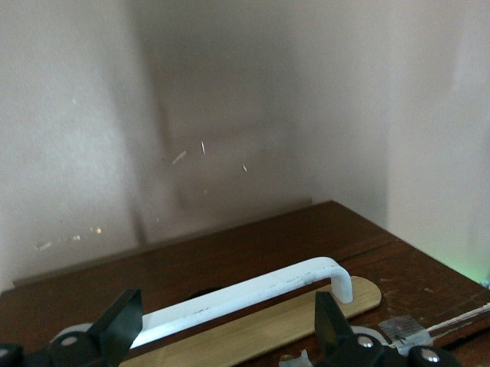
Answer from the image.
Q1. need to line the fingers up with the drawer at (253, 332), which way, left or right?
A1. right

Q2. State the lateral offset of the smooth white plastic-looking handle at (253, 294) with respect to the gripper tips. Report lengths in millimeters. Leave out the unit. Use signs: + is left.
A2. -13

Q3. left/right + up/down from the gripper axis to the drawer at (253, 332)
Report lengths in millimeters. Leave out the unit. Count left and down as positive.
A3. (-14, 28)

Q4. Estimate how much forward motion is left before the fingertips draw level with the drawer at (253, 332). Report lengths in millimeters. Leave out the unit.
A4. 14

